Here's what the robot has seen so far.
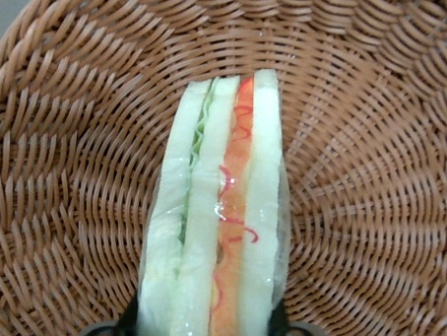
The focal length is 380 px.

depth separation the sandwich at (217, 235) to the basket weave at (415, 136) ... 2.5 inches
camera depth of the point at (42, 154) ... 8.3 inches
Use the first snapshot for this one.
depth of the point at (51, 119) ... 8.1 inches
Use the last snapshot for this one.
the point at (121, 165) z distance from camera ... 8.8 inches
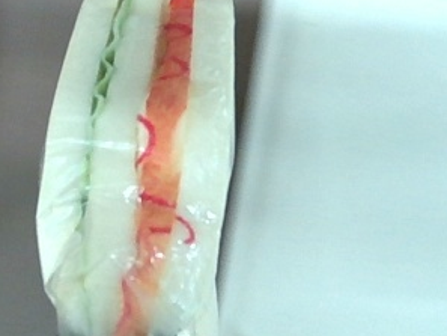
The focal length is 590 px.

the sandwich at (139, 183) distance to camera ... 5.2 inches
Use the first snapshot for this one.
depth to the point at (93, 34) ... 7.4 inches
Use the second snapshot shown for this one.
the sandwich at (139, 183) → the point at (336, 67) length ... 7.8 inches
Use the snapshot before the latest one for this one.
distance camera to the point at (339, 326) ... 8.8 inches
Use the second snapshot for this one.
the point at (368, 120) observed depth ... 12.5 inches
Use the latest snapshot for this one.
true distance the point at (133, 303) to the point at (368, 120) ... 8.8 inches
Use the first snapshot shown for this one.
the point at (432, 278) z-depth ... 8.4 inches
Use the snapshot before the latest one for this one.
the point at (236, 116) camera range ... 6.5 inches
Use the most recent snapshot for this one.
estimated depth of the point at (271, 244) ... 13.6 inches
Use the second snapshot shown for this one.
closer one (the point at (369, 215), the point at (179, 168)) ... the point at (179, 168)
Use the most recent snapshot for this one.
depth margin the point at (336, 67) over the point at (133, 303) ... 7.1 inches
